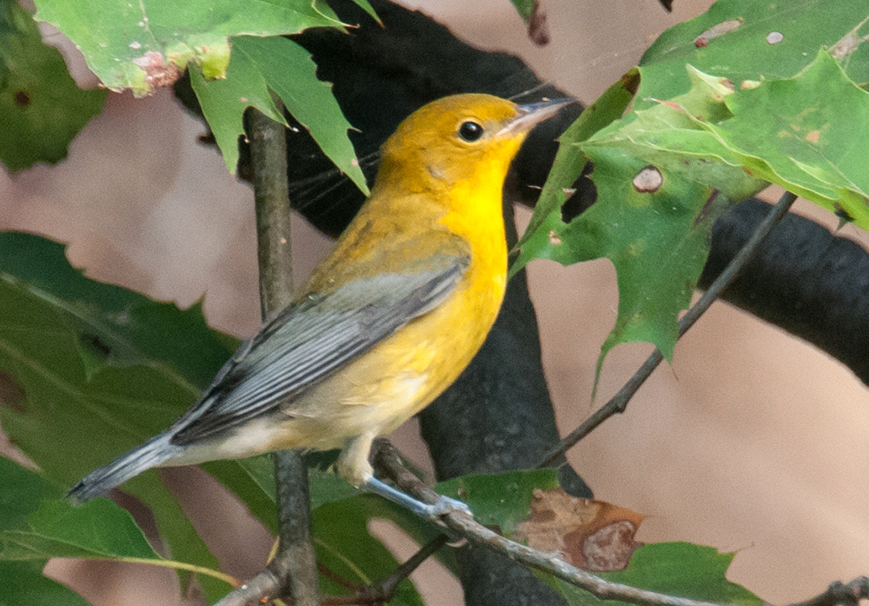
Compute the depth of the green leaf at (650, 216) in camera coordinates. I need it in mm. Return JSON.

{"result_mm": 275}

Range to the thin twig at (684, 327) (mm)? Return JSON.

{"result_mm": 289}

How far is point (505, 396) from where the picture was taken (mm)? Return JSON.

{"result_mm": 361}

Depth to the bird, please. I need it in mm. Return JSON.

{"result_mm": 326}

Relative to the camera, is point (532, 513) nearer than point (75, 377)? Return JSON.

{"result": true}

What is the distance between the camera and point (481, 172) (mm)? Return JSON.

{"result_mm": 350}

